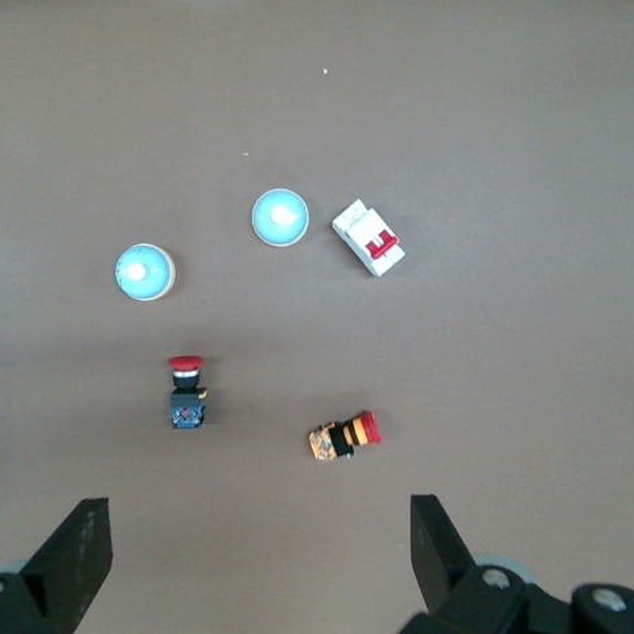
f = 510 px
In the approach direction, what's the distance between the fingertips and the white-and-red breaker at 370,238? Measure in m. Number only. -> 0.367
left/right distance from the fingertips to the white-and-red breaker at 370,238
Measure in m. -> 0.092 right
